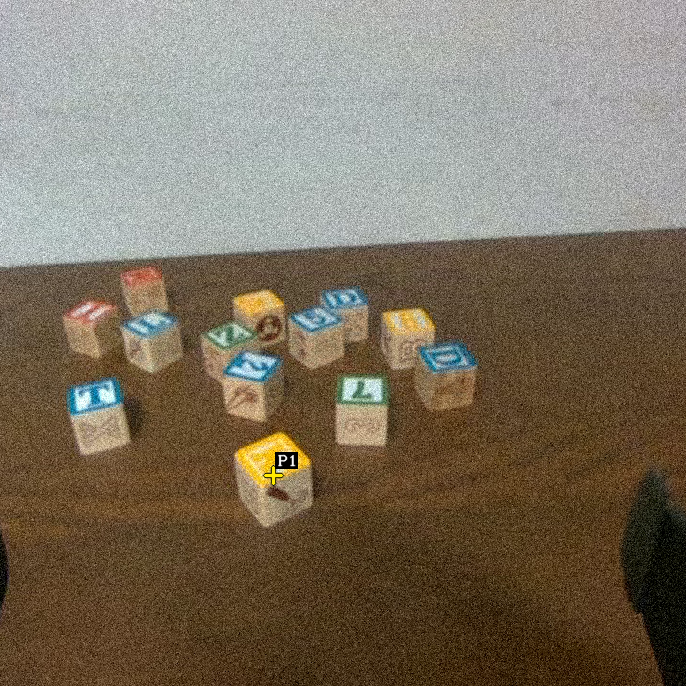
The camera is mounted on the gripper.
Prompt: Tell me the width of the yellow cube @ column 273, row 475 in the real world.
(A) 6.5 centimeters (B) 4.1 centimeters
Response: (B) 4.1 centimeters

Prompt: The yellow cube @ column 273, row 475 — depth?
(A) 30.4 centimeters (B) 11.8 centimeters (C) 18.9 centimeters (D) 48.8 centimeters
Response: (A) 30.4 centimeters

